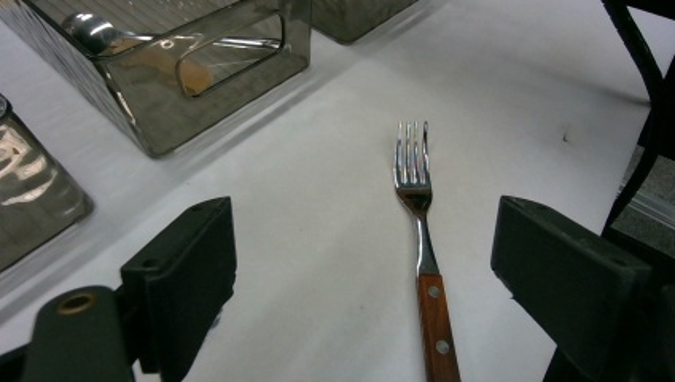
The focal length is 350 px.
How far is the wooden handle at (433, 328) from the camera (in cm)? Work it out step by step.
Physical span: about 1.3 cm
Edges: (422, 330), (449, 327)
Span in the image = sqrt((449 - 422)^2 + (330 - 327)^2) = 27 px
Depth = focal length * physical span / span in the image = 350 * 1.3 / 27 = 16.9 cm
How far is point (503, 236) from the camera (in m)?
0.10
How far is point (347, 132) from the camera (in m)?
0.25
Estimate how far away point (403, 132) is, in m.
0.26
